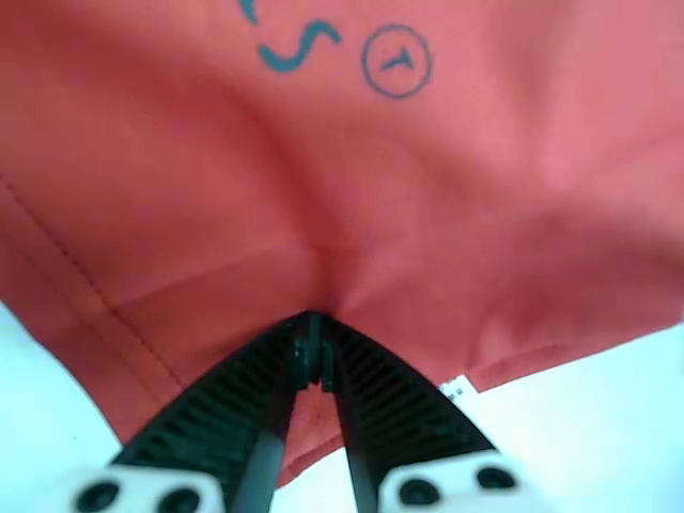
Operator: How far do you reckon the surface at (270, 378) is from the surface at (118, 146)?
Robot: 6.1 cm.
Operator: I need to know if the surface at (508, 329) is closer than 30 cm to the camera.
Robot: Yes.
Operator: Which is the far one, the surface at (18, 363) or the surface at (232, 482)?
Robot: The surface at (18, 363).
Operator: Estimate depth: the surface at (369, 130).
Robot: 12.0 cm.
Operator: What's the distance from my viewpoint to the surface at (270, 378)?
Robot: 10.3 cm.
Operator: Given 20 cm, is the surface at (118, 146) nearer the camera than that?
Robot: Yes.
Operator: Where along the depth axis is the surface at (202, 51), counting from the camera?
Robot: 10.3 cm.
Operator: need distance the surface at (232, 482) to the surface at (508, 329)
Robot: 11.1 cm.
